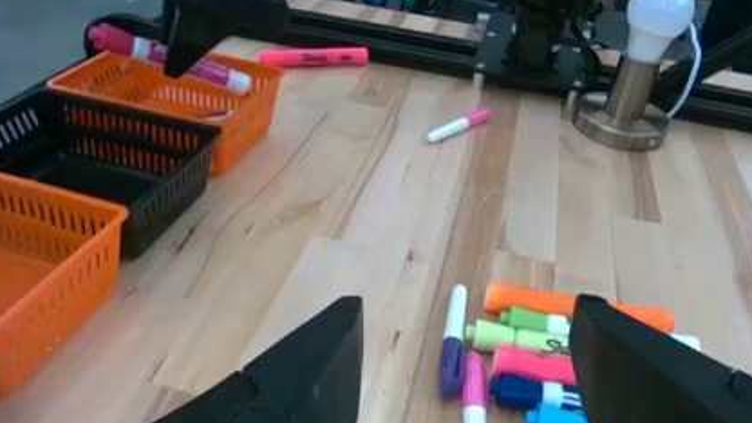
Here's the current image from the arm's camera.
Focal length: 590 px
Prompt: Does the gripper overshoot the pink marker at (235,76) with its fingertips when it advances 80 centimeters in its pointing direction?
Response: Yes.

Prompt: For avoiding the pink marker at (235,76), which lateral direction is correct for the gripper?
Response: Right.

